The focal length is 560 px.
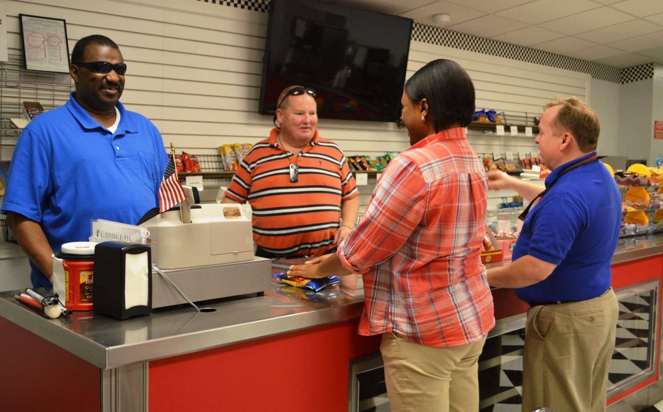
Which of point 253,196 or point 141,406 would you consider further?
point 253,196

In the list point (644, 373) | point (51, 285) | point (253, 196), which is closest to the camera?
point (51, 285)

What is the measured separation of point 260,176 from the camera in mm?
3168

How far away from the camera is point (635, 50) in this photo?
7.75m

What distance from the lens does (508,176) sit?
102 inches

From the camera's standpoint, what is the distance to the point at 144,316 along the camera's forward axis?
5.65ft

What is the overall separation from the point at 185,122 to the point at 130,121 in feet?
7.33

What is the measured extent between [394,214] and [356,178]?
13.1 ft

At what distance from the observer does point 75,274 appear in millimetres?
1701

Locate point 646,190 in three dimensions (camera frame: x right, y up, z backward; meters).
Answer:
(2.23, 0.11, -3.94)

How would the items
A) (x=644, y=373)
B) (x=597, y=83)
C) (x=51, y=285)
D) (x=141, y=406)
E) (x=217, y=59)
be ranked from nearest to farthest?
(x=141, y=406) → (x=51, y=285) → (x=644, y=373) → (x=217, y=59) → (x=597, y=83)

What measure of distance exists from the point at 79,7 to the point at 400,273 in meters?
3.54

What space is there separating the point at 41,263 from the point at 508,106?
6.60 metres

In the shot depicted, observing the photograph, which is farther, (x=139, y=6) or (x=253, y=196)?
(x=139, y=6)

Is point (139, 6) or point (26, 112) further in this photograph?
point (139, 6)

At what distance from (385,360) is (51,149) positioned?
1594 millimetres

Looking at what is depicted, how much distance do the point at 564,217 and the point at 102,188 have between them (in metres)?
1.89

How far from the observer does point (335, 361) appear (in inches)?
78.5

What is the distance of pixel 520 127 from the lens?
741cm

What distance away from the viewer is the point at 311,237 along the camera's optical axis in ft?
10.4

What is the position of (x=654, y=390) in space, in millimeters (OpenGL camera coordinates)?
(2279, -1304, -3924)

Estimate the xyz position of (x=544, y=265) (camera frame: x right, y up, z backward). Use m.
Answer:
(0.82, -0.23, -2.15)

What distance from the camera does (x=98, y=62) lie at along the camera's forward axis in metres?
2.37
